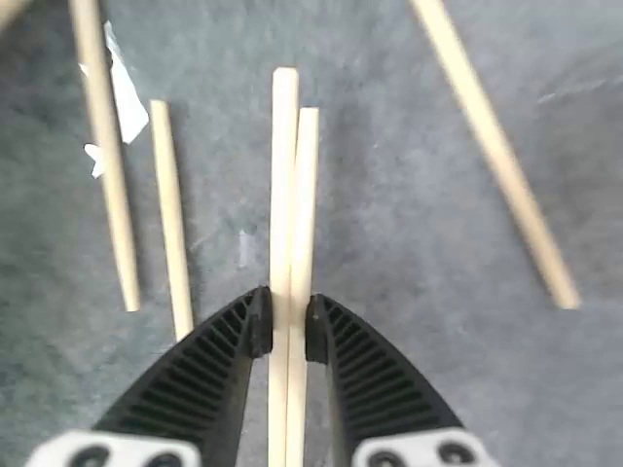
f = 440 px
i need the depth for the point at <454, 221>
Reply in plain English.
The estimated depth of the point at <454, 221> from the camera is 14.1 centimetres.
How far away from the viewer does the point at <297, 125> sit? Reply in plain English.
Relative to the camera, the point at <297, 125> sits at a depth of 12.2 centimetres.
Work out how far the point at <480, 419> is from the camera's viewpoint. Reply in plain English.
The camera is separated from the point at <480, 419> by 16.3 centimetres.
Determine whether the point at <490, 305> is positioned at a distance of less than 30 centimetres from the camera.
yes
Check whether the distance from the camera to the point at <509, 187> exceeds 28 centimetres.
no
